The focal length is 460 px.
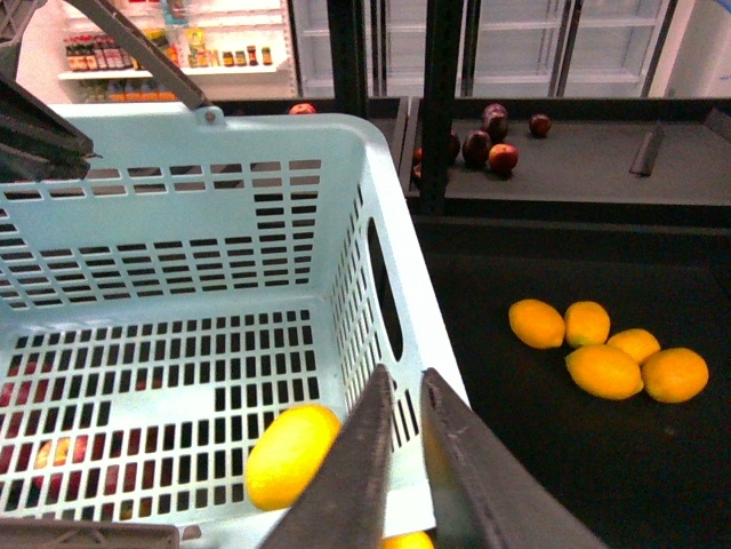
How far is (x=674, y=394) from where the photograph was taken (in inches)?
23.11

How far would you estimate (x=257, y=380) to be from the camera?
1.342 feet

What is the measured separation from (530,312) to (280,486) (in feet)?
1.622

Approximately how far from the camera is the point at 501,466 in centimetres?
6.9

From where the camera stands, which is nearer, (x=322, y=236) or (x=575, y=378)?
(x=322, y=236)

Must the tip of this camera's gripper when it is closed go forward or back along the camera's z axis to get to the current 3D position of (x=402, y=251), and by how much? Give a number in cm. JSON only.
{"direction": "forward", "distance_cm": 17.5}

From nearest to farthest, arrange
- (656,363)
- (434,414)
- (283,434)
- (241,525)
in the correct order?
(434,414) < (241,525) < (283,434) < (656,363)

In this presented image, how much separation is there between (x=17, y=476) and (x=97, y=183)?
0.767 ft

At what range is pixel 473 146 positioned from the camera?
3.546 feet

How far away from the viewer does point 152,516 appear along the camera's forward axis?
333 mm

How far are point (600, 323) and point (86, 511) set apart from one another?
65.5 centimetres

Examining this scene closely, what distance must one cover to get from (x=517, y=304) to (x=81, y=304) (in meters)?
0.584

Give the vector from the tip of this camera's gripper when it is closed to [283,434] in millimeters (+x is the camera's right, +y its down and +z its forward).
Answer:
(-68, 91, 234)

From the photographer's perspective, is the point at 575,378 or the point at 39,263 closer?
the point at 39,263

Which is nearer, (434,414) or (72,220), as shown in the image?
(434,414)

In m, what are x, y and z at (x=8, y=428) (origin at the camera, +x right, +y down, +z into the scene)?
(-0.295, 0.123, 0.372)

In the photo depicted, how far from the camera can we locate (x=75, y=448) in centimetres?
36.5

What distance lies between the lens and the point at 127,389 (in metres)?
0.402

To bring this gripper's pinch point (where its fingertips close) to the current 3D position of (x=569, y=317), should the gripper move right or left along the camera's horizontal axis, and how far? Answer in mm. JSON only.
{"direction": "right", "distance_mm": 302}

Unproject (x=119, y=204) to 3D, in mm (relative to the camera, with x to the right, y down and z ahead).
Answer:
(-191, -59, 350)

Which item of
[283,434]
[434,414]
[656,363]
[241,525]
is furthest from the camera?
[656,363]

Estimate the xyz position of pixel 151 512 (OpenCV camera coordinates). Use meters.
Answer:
(-0.162, 0.175, 0.339)

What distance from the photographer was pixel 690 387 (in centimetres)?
58.4

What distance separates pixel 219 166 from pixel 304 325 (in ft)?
0.550

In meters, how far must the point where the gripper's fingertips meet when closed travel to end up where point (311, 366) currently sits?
0.336

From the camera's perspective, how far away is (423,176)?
0.798 meters

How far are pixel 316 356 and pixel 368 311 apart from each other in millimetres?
120
